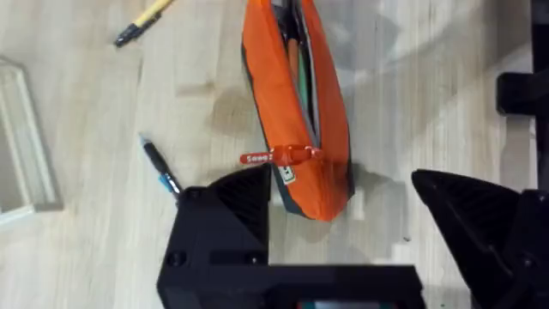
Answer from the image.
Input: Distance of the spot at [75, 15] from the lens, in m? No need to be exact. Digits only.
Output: 0.38
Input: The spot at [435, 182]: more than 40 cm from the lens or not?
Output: No
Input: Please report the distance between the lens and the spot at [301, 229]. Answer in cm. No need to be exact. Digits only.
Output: 34
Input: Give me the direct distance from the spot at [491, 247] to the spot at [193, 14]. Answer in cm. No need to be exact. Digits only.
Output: 37
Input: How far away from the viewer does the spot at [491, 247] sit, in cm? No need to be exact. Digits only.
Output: 15
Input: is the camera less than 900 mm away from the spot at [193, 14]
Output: Yes
